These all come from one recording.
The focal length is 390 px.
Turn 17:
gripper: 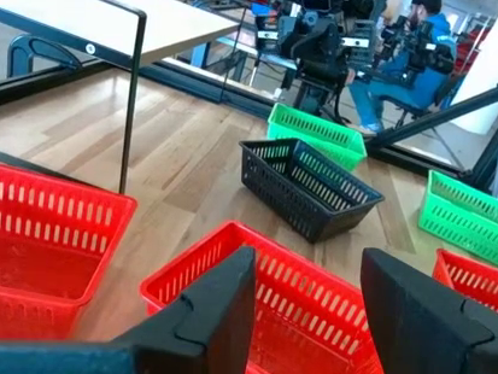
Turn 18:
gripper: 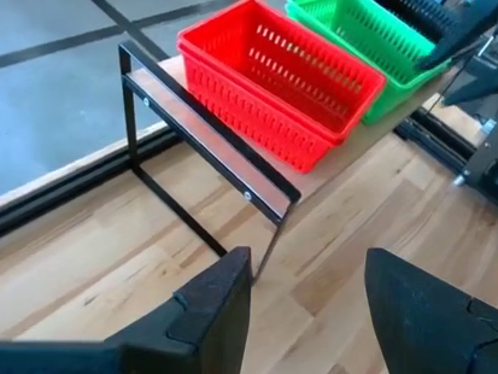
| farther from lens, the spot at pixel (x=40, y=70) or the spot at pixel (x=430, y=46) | the spot at pixel (x=40, y=70) |
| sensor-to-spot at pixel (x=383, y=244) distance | 495 mm |
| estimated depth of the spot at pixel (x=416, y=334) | 73 mm |
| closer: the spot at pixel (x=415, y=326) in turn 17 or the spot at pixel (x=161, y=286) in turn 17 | the spot at pixel (x=415, y=326) in turn 17 |
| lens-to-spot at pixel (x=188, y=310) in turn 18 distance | 69 mm |
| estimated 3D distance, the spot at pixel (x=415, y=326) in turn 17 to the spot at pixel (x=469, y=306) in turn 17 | 11 mm |
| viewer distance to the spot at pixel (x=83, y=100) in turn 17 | 586 mm |
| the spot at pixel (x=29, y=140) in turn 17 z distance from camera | 450 mm |
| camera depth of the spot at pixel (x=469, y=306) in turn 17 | 67 mm |
